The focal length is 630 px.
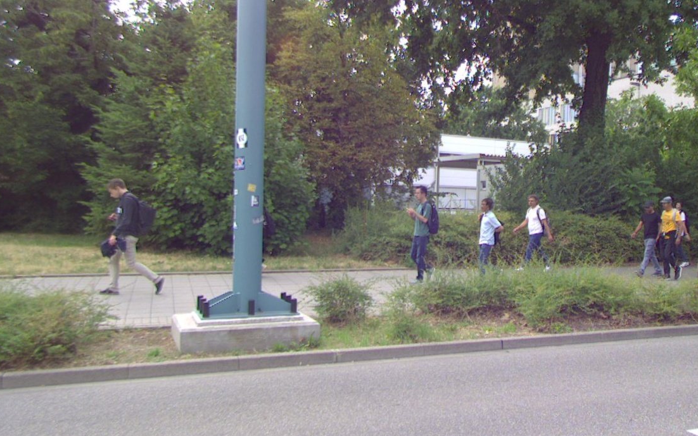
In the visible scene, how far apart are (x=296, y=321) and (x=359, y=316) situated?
1.26 m

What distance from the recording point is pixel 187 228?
1606 centimetres

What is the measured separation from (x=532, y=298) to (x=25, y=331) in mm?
5664

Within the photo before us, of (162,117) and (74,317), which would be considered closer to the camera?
(74,317)

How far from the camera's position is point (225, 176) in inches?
593

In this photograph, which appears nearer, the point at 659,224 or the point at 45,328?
the point at 45,328

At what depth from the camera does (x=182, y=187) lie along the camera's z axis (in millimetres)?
15073

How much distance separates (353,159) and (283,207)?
35.6ft

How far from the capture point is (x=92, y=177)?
16767mm

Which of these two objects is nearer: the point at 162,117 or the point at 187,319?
the point at 187,319

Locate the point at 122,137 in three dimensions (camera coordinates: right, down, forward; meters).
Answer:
(-5.81, -2.02, 17.16)

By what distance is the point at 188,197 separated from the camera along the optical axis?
1598 centimetres

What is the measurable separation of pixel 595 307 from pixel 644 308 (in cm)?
82

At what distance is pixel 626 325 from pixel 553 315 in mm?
939

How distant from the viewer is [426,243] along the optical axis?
11.6 m

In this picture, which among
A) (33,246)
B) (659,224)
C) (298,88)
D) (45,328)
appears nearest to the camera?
(45,328)

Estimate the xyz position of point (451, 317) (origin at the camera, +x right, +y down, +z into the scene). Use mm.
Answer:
(1438, 1331, 8624)

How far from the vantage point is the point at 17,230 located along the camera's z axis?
23.2m

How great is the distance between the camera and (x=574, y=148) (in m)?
16.5

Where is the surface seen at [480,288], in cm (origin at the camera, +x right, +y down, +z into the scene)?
(175, 90, 816)

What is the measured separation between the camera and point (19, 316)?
241 inches

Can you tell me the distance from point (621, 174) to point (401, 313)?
11.2 meters

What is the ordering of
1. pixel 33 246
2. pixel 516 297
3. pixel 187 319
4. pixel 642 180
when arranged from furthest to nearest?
pixel 33 246
pixel 642 180
pixel 516 297
pixel 187 319
